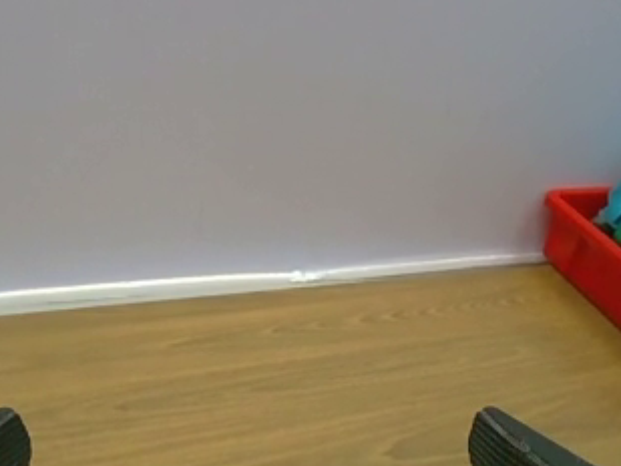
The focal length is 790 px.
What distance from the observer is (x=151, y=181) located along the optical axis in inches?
28.47

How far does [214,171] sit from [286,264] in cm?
13.9

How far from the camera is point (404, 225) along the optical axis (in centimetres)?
85.3

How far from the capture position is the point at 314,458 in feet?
1.949

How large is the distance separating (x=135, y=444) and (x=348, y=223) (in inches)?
13.61

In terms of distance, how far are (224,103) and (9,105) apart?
181 mm

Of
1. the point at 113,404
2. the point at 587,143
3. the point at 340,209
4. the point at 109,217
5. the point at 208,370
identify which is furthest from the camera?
the point at 587,143

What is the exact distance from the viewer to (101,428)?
0.588 m

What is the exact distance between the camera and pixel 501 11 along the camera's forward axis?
2.509 ft

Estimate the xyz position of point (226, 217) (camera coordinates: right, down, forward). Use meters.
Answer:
(-0.082, -0.014, 0.770)

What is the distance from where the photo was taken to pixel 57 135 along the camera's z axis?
0.671 meters

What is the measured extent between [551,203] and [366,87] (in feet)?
0.902

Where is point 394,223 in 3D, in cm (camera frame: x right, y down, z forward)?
(8.9, -0.8, 84.9)

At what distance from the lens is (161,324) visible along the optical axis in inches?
28.04

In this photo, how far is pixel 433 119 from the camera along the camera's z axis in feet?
2.620

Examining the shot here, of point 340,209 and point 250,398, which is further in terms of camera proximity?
point 340,209

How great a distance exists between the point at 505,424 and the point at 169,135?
0.608m

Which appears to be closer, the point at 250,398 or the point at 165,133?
the point at 250,398

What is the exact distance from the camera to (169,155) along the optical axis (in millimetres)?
716

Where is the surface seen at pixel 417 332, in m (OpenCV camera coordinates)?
(0.102, 0.097, 0.761)

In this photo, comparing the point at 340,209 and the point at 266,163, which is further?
the point at 340,209

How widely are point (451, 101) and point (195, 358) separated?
0.354 m

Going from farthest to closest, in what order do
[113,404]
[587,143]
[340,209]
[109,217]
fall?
[587,143], [340,209], [109,217], [113,404]
